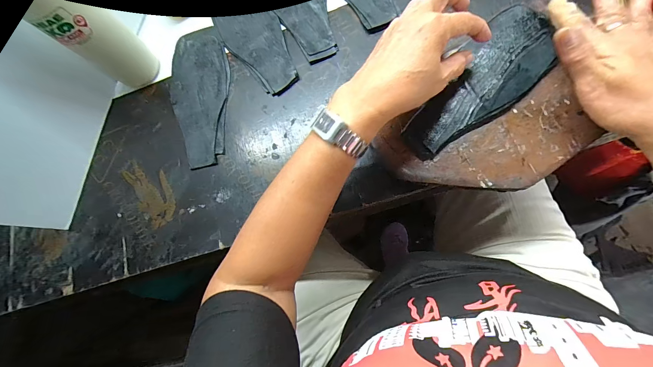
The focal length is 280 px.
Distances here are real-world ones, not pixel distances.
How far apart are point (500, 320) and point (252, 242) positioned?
19.2cm

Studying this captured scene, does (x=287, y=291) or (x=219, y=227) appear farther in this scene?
(x=219, y=227)

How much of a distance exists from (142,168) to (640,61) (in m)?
0.54

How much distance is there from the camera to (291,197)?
0.24 m

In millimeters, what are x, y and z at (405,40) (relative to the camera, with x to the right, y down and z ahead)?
(66, -120, 237)

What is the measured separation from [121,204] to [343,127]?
1.062ft

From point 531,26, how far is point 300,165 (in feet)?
0.97

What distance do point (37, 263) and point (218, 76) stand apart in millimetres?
352

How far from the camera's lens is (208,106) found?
1.262 feet

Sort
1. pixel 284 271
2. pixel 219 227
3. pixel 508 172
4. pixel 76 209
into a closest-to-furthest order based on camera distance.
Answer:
pixel 284 271
pixel 508 172
pixel 219 227
pixel 76 209

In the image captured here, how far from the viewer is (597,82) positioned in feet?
0.80

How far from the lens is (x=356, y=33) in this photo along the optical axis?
0.38m

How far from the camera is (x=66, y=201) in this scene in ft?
1.32

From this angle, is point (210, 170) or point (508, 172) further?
point (210, 170)

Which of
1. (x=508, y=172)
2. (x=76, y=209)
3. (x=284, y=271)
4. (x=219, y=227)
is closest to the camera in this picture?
(x=284, y=271)

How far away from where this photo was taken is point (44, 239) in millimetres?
377

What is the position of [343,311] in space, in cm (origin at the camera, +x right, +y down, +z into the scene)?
(2.4, 18.8, 41.7)

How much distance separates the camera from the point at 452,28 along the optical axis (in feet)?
0.79

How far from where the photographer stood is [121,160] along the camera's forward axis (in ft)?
1.26

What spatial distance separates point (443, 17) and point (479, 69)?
102mm

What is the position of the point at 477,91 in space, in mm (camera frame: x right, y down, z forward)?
(162, -99, 304)

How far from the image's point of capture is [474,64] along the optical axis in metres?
0.31

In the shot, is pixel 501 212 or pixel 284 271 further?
pixel 501 212
